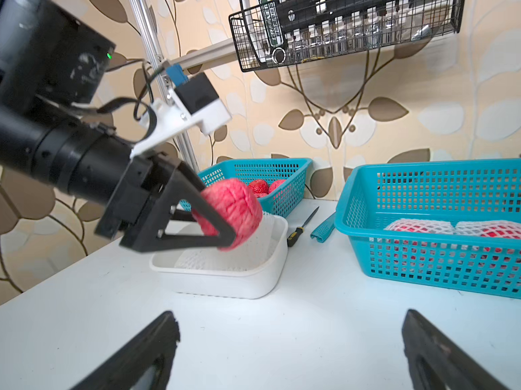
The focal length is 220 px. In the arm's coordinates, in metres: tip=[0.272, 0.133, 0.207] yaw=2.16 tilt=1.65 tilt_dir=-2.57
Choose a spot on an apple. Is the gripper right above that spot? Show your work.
Apple: at (234, 211)
Spot straight below the gripper: below the picture
Gap right in the picture ~ -0.062 m
Gap up in the picture ~ 0.158 m
Picture right, in the arm's axes = (cos(yaw), sin(yaw)) = (cos(2.16), sin(2.16)) = (-0.556, 0.831)
Picture up, in the arm's axes = (-sin(yaw), cos(yaw)) = (-0.831, -0.556)
Move = gap right * picture right + gap up * picture up = -0.062 * (-0.556, 0.831) + 0.158 * (-0.831, -0.556) = (-0.097, -0.139) m
Goal = tip + move = (0.272, 0.133) + (-0.097, -0.139) = (0.175, -0.006) m
Distance to move = sqrt((-0.097)**2 + (-0.139)**2) = 0.169 m
Lined up (within 0.02 m)? 0.169 >= 0.02, so no
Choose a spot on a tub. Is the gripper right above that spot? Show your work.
Tub: at (224, 283)
Spot straight below the gripper: below the picture
Gap right in the picture ~ -0.130 m
Gap up in the picture ~ 0.218 m
Picture right, in the arm's axes = (cos(yaw), sin(yaw)) = (cos(2.16), sin(2.16)) = (-0.556, 0.831)
Picture up, in the arm's axes = (-sin(yaw), cos(yaw)) = (-0.831, -0.556)
Move = gap right * picture right + gap up * picture up = -0.130 * (-0.556, 0.831) + 0.218 * (-0.831, -0.556) = (-0.109, -0.229) m
Goal = tip + move = (0.272, 0.133) + (-0.109, -0.229) = (0.163, -0.096) m
Distance to move = sqrt((-0.109)**2 + (-0.229)**2) = 0.254 m
Lined up (within 0.02 m)? 0.254 >= 0.02, so no
